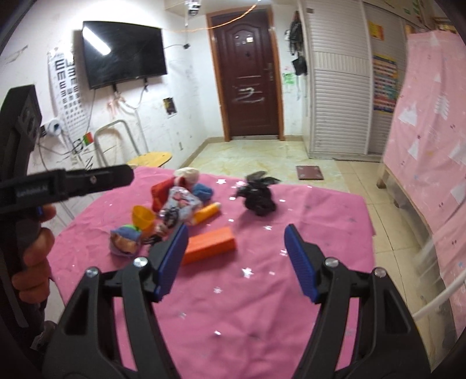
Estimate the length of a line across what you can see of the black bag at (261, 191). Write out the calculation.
Actual span ≈ 6.2 cm
Opposite edges: (249, 209), (272, 177)
Apparent span = sqrt((272 - 249)^2 + (209 - 177)^2) = 39 px
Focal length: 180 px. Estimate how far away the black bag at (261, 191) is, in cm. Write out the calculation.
Depth = focal length * actual span / apparent span = 180 * 6.2 / 39 = 28.6 cm
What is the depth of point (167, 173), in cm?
42.8
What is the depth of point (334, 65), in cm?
132.4
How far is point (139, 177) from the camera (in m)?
0.433
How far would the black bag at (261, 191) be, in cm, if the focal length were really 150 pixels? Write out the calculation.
Depth = focal length * actual span / apparent span = 150 * 6.2 / 39 = 23.8 cm
